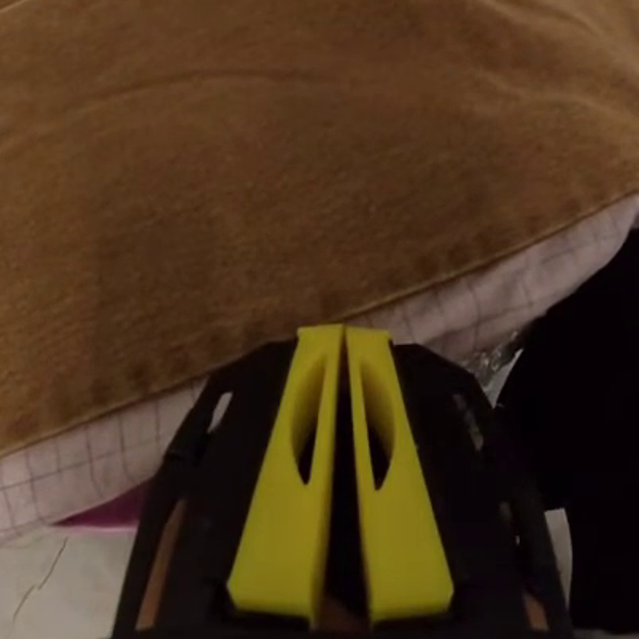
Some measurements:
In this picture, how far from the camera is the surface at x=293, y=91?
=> About 31.5 cm
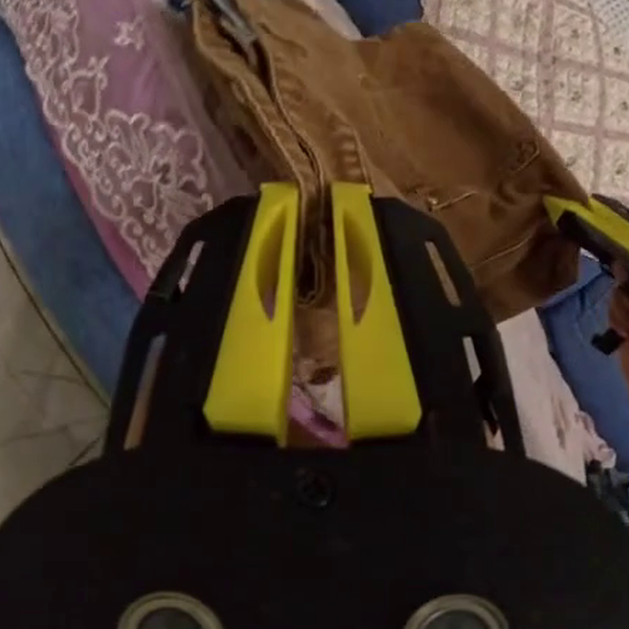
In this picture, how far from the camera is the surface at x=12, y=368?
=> About 80.6 cm
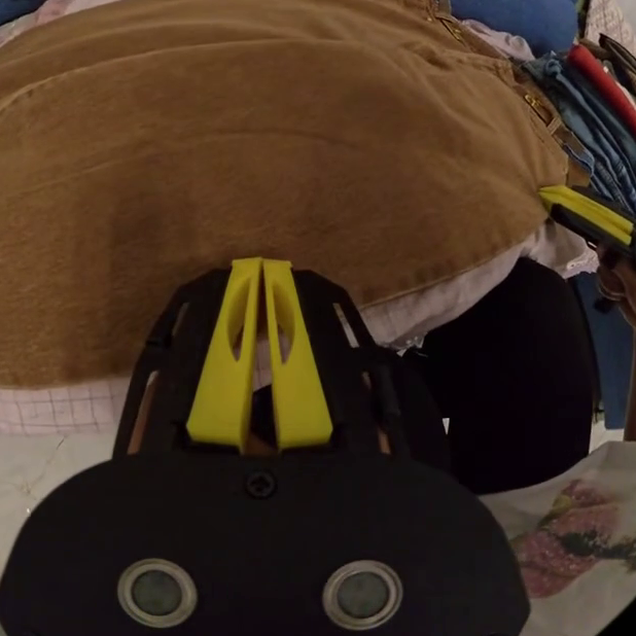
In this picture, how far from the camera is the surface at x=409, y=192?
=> About 32.4 cm
